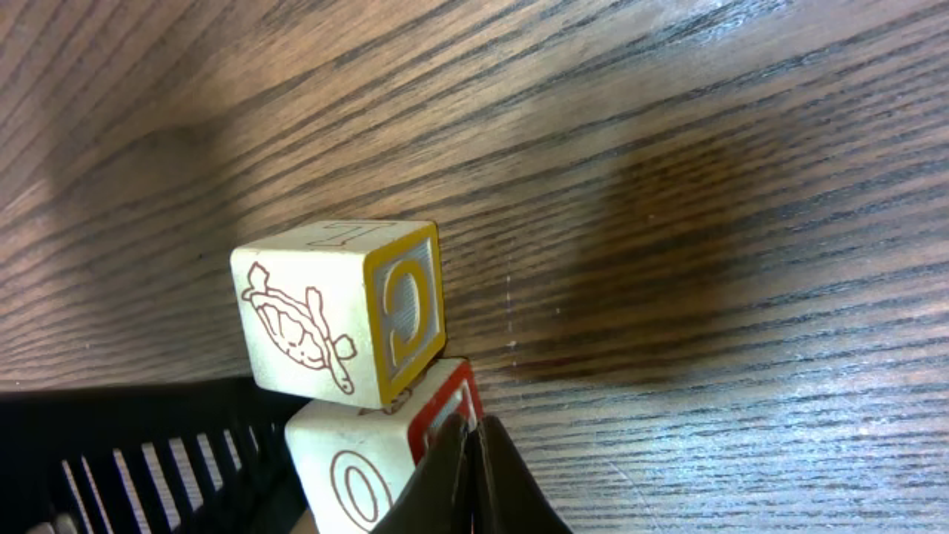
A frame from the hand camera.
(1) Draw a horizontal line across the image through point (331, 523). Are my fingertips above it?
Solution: yes
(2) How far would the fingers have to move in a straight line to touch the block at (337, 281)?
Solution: 41 millimetres
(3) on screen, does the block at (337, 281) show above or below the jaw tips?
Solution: above
